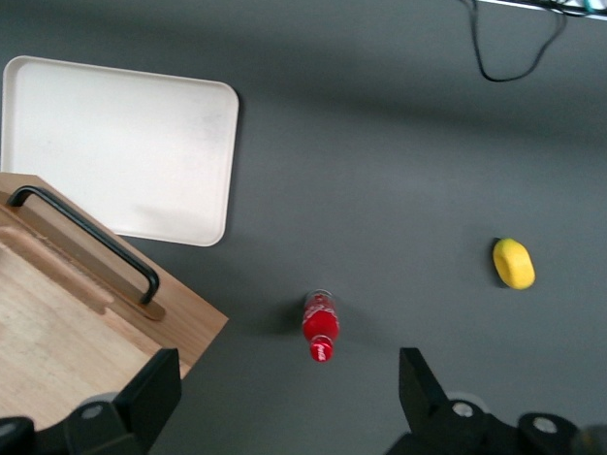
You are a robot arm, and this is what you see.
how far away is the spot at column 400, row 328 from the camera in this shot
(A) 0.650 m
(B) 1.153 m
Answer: A
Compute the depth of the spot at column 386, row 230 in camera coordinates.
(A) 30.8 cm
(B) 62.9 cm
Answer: B
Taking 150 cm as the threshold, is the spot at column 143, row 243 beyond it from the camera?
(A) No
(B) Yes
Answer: A
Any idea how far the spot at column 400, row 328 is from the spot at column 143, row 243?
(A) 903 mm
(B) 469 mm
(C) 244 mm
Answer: B
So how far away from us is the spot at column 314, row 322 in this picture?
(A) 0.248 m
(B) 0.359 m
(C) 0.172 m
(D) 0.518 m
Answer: D
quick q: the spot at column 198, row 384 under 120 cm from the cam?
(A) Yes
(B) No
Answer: A
